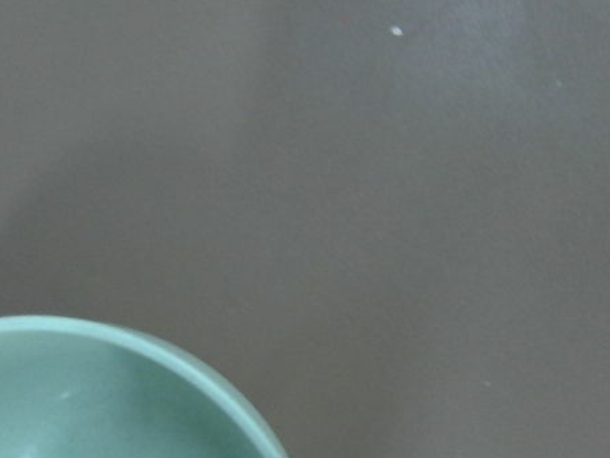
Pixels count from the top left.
Q1. What distance separates point column 124, row 73 from point column 366, row 362? [centimeters]
A1. It's about 14 centimeters.

Q2. Can you measure point column 38, row 0 to point column 239, row 7? [centimeters]
A2. Roughly 8 centimeters.

Q3. how far behind point column 42, row 396, depth-wise, is point column 124, row 73? [centimeters]
A3. Around 5 centimeters deeper.

Q4. Depth estimate for point column 239, row 7, please. [centimeters]
A4. About 24 centimeters.

